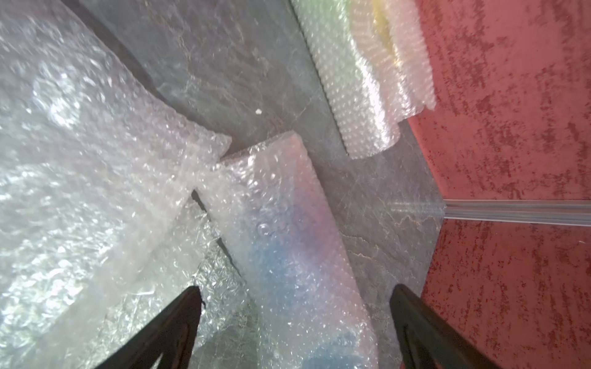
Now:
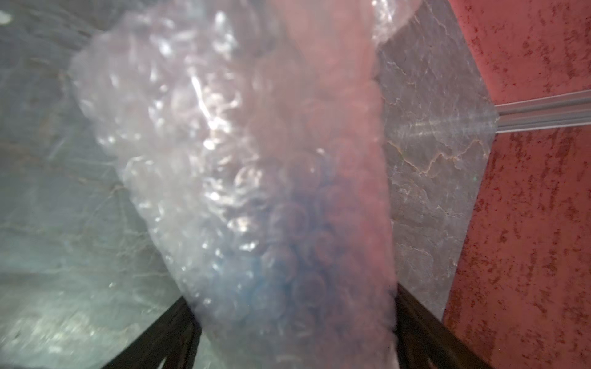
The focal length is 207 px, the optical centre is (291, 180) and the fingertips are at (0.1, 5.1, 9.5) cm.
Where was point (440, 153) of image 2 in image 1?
[408, 216]
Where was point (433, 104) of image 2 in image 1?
[404, 185]
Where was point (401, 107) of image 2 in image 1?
[386, 182]
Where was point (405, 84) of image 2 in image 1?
[389, 170]
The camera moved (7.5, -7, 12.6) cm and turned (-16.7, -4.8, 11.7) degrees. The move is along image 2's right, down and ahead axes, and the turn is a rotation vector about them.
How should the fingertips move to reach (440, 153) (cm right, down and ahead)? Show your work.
Same point in image 1: (408, 216)
Lens distortion: small, but non-square pixels can throw off triangulation
Depth ≈ 25.6 cm
Right of the camera ≈ 18.5 cm
Down from the camera ≈ -3.2 cm
From the fingertips = (right, down, depth) - fingertips = (18.5, -3.2, 25.6) - (0.1, 5.1, 9.5) = (18.4, -8.3, 16.1) cm
Would closing now pinch that exact spot? no
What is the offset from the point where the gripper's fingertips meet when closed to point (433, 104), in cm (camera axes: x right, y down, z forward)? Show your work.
Same point in image 1: (404, 185)
Lens distortion: small, but non-square pixels can throw off triangulation
Depth ≈ 24.0 cm
Right of the camera ≈ 16.4 cm
Down from the camera ≈ -8.3 cm
From the fingertips = (right, down, depth) - fingertips = (16.4, -8.3, 24.0) - (0.1, 5.1, 9.5) = (16.3, -13.4, 14.5) cm
Would closing now pinch that exact spot? no
